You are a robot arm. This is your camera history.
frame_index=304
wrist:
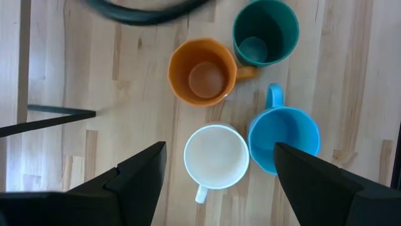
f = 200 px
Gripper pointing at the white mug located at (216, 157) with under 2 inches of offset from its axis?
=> nope
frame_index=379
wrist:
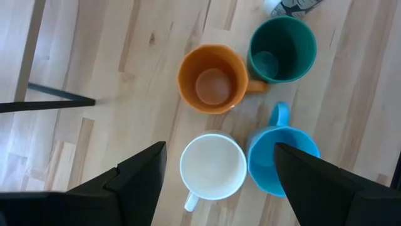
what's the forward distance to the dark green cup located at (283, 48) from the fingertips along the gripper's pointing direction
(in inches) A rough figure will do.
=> About 9 inches, forward only.
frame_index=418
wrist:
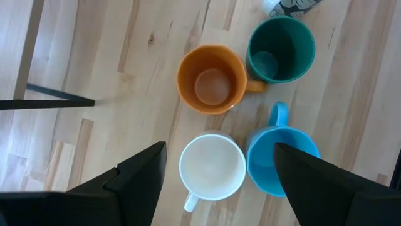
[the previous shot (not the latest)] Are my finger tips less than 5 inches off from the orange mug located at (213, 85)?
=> nope
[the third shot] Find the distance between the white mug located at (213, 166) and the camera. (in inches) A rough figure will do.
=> About 13 inches from the camera.
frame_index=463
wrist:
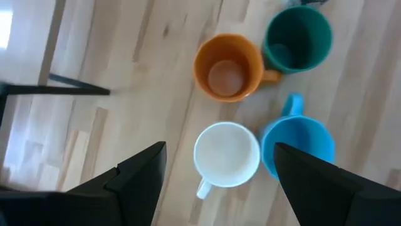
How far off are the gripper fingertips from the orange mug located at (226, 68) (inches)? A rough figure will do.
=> Around 10 inches, I'd say.
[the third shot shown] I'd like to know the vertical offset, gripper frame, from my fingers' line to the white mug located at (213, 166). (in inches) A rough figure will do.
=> Nudge it 5 inches down.
